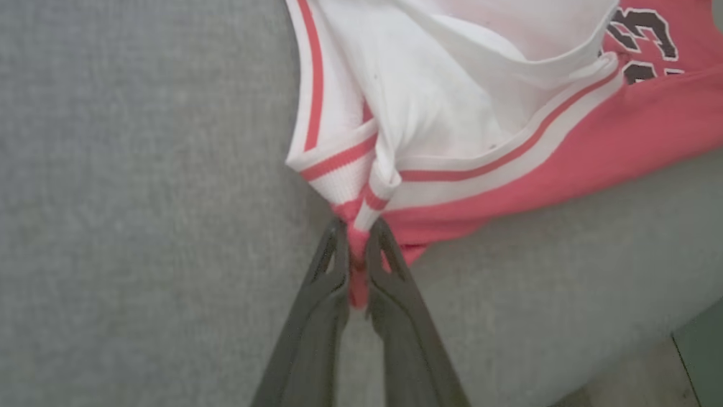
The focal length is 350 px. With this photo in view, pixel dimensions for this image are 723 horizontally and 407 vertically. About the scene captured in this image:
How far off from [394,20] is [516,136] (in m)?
0.061

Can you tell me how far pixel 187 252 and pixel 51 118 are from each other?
0.055m

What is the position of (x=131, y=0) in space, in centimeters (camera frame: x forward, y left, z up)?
(11.4, 7.8, 6.9)

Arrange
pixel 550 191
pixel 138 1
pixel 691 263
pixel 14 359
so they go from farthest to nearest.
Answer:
pixel 691 263, pixel 550 191, pixel 138 1, pixel 14 359

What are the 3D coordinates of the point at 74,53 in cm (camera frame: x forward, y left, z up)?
(10.4, 8.9, 4.6)

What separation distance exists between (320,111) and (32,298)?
9.6cm

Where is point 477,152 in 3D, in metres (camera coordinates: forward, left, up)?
(0.124, -0.041, 0.018)

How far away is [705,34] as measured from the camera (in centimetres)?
27.4

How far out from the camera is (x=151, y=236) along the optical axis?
0.336 ft

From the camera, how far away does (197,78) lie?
4.59 inches

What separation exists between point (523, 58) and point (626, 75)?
0.119m

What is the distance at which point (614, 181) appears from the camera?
168 millimetres

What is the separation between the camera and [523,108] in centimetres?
13.6

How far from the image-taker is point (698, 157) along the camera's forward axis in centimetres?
23.8

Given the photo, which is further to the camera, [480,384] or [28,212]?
[480,384]

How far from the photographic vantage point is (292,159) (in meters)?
0.105

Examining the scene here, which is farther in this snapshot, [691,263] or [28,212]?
[691,263]

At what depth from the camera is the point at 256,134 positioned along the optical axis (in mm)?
120

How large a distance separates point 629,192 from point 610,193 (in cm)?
1.9

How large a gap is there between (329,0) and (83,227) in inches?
4.22

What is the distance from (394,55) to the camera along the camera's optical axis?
0.367 feet

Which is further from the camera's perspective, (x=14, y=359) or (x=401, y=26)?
(x=401, y=26)

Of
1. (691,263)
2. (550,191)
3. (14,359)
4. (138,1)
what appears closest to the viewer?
(14,359)
